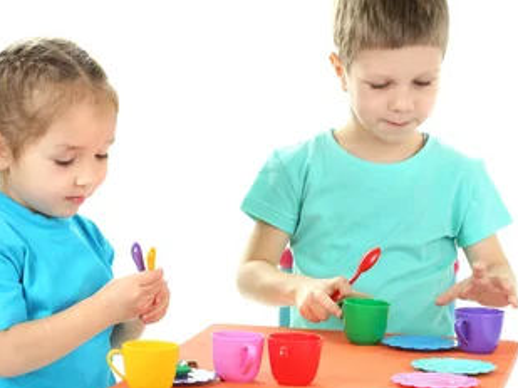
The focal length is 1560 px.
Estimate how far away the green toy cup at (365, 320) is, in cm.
266.8
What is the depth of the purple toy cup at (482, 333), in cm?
258.2
